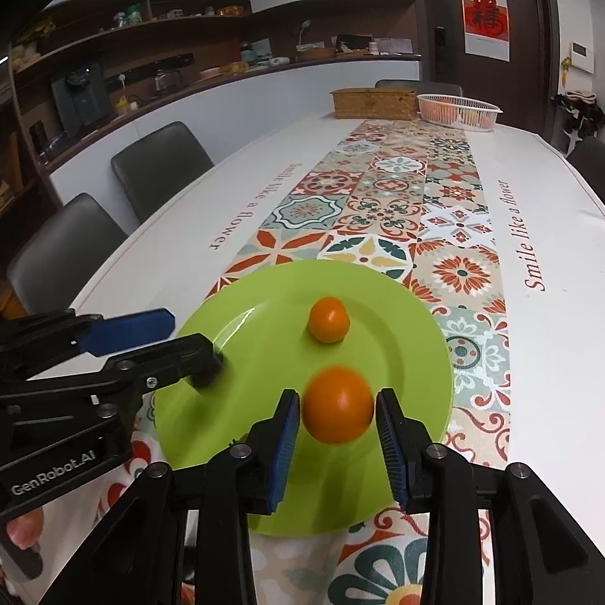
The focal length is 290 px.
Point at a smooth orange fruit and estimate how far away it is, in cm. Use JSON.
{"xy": [337, 399], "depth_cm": 10.5}
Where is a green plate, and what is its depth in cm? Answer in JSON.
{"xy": [394, 343], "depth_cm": 20.4}
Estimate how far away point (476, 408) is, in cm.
17.6
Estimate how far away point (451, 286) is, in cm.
24.9
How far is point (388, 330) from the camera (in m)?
0.210
